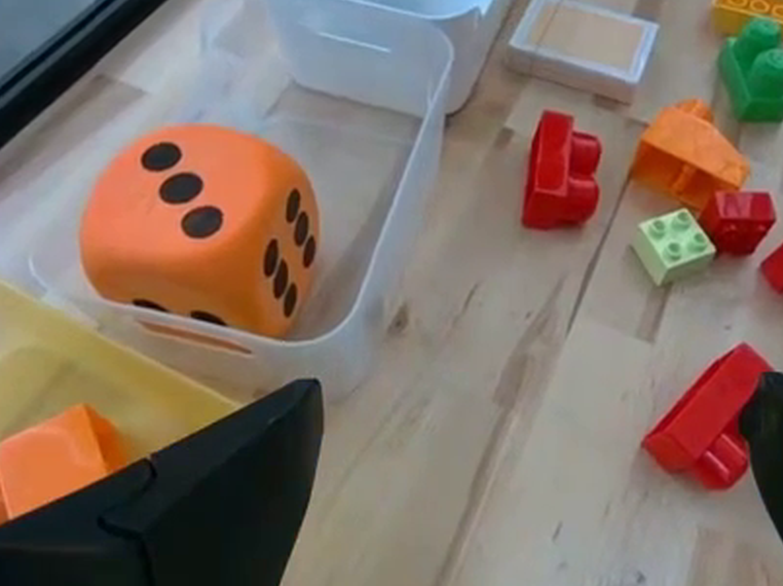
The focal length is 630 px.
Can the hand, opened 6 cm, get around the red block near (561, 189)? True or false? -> true
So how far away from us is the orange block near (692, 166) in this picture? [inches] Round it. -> Looks like 14 in.
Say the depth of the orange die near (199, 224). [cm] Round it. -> The camera is 26 cm from the orange die near (199, 224).
